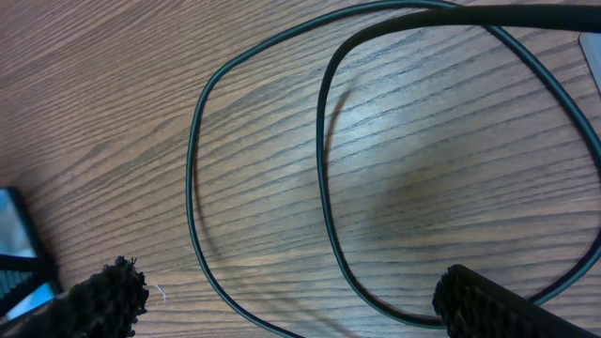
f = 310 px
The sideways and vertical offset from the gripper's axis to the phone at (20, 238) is 27 centimetres to the left and 11 centimetres down.
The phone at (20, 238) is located 33 centimetres from the end effector's fingertips.
